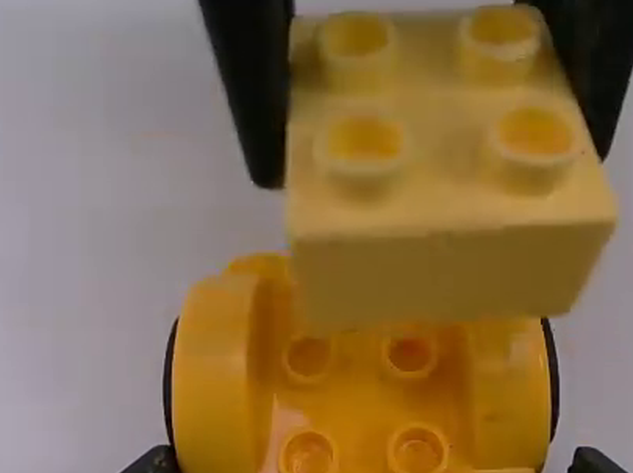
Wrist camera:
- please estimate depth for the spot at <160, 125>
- 16.8 centimeters
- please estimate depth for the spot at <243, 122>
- 7.0 centimeters
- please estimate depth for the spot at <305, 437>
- 8.9 centimeters
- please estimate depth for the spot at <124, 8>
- 20.3 centimeters
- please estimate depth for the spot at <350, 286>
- 6.5 centimeters
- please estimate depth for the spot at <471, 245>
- 6.0 centimeters
